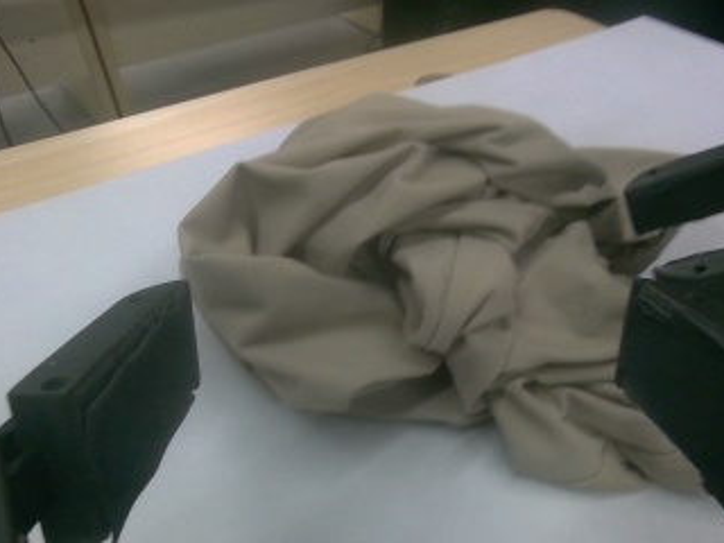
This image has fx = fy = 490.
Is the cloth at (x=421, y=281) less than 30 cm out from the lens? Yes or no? Yes.
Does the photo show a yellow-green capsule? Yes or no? No.
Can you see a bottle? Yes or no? No.
